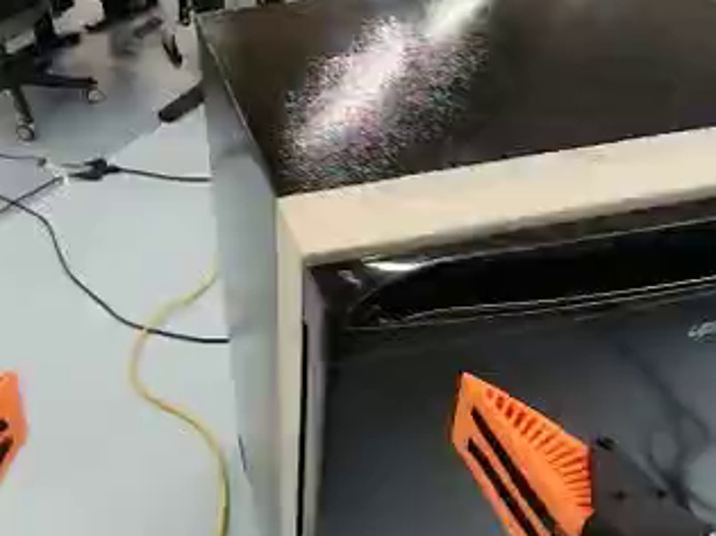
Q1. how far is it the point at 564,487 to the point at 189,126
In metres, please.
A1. Roughly 2.105 m.

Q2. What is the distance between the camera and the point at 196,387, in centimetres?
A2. It's about 112.2 cm away.

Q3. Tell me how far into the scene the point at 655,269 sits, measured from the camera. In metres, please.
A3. Close to 0.296 m.

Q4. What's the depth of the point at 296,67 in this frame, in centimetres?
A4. I'd say 41.8 cm.

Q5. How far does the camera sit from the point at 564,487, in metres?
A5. 0.138 m or so.

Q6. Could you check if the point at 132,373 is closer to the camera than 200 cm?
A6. Yes.

